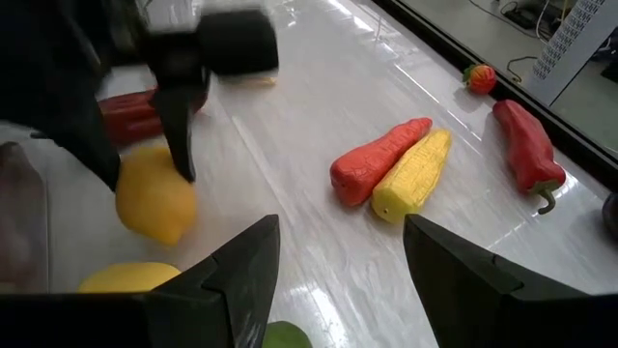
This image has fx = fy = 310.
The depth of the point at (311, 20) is 18.0 inches.
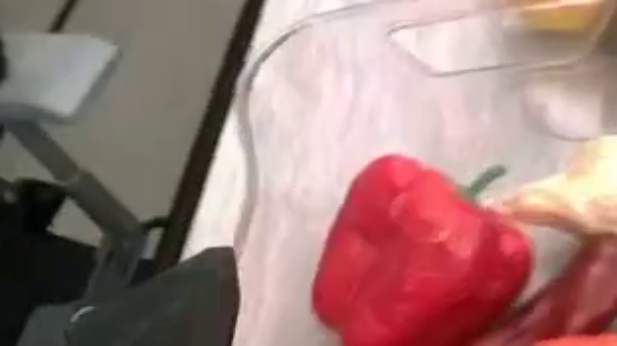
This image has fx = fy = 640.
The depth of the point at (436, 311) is 7.7 inches.
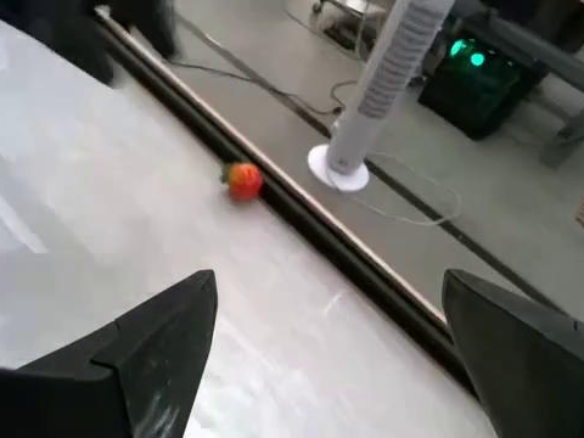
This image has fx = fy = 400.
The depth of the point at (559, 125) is 116.2 inches.
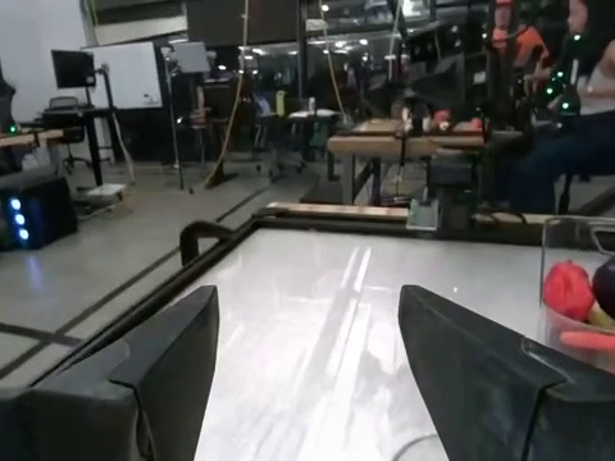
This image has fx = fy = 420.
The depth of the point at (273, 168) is 194.0 inches.
